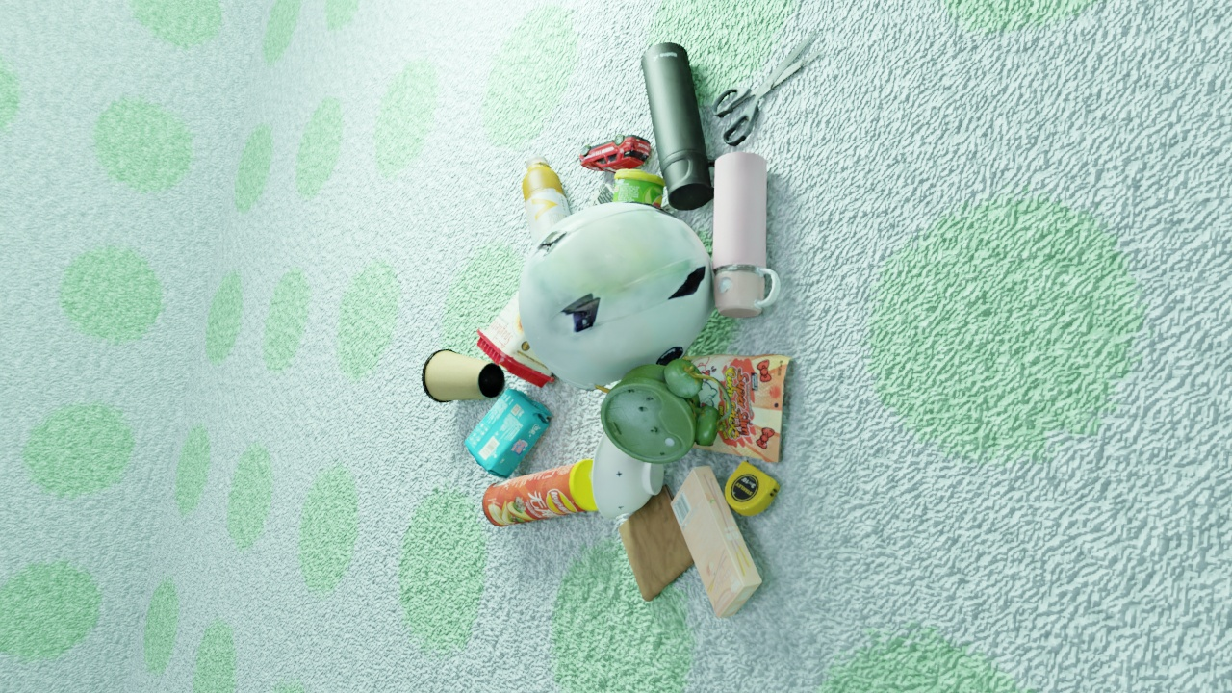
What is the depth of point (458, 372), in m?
1.429
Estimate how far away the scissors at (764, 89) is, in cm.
113.9
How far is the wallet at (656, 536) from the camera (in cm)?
113.1
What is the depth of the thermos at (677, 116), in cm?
119.9
